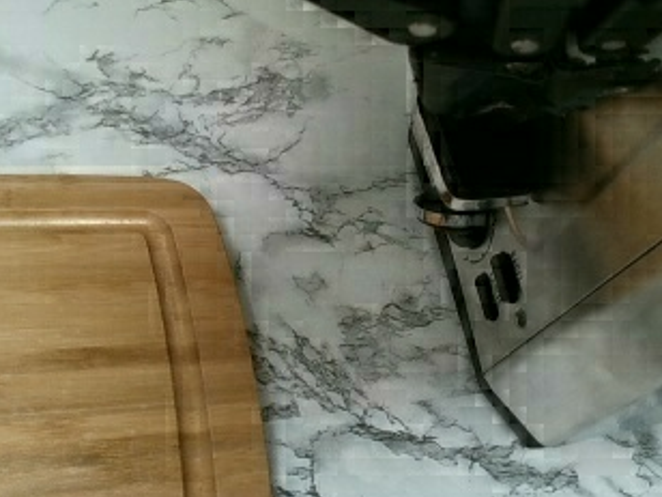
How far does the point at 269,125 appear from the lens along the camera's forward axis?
0.294 m

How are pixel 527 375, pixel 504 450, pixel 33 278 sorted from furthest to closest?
1. pixel 504 450
2. pixel 33 278
3. pixel 527 375

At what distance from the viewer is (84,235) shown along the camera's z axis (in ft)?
0.772

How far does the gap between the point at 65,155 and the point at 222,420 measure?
12.7 centimetres

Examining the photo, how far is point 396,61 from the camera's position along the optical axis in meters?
0.324

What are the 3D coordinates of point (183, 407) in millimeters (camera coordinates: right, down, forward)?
(-47, 51, 217)

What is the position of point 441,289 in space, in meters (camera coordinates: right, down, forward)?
(0.046, 0.017, 0.271)

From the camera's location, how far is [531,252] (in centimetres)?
19.3

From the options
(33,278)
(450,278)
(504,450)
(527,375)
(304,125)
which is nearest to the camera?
(527,375)

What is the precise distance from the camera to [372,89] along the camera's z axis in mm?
313

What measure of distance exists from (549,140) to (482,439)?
121mm

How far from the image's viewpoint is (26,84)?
282 mm

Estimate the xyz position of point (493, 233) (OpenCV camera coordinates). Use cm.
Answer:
(5.3, -0.5, 21.3)

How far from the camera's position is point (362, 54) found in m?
0.322

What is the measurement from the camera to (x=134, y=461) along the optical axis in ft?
0.675

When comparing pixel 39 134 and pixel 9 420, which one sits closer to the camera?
pixel 9 420

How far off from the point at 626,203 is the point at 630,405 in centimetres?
6.1

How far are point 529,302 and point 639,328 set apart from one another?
4.0cm

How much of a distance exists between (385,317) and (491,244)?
0.063 meters

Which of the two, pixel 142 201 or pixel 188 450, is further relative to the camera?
pixel 142 201

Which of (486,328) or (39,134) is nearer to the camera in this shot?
(486,328)

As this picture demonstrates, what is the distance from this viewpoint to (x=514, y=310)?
20.4 cm

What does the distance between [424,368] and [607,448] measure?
77 millimetres
